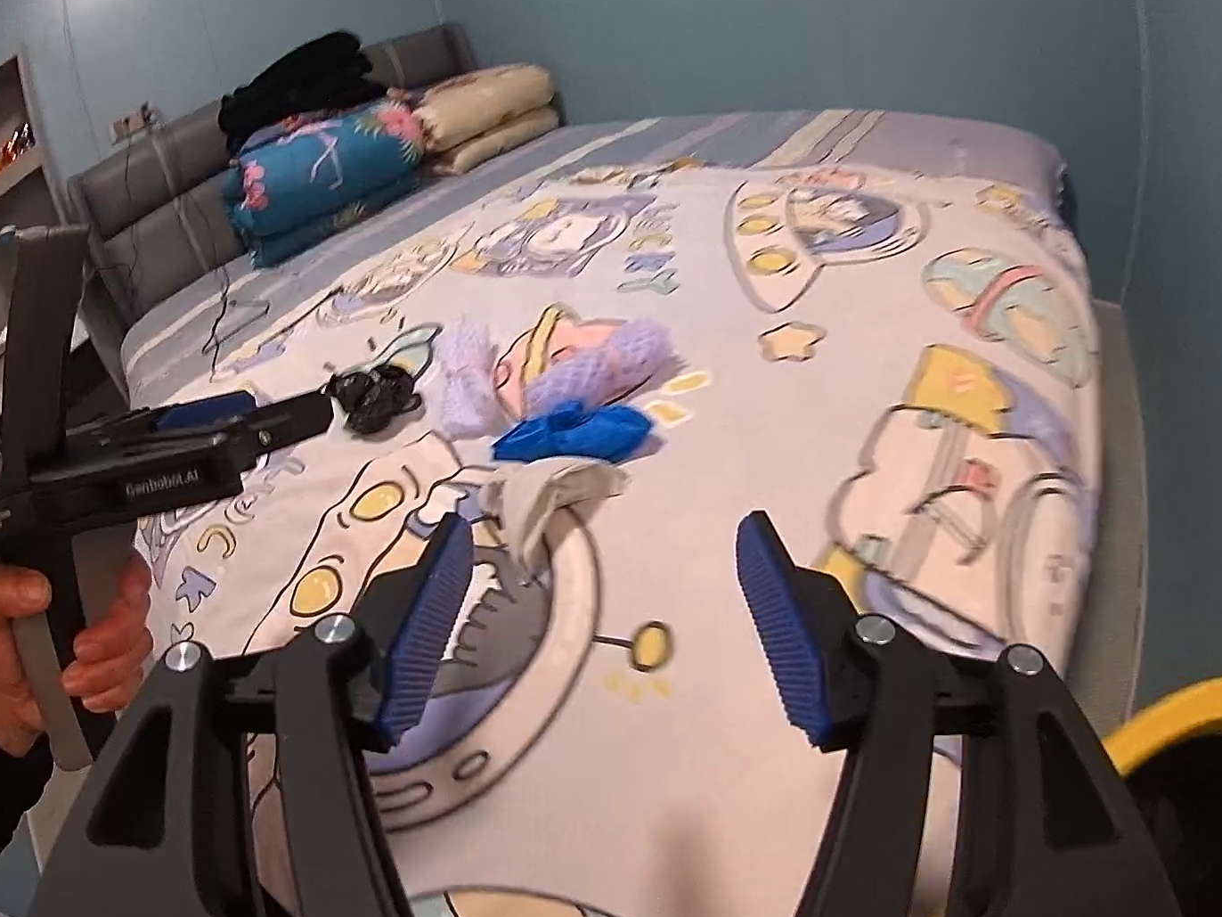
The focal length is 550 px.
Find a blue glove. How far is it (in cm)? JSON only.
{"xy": [609, 434], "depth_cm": 34.9}
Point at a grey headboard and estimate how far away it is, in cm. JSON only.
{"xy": [154, 213], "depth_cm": 133.7}
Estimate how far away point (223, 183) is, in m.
1.461
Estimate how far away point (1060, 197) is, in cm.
84.0
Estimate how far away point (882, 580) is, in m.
0.219
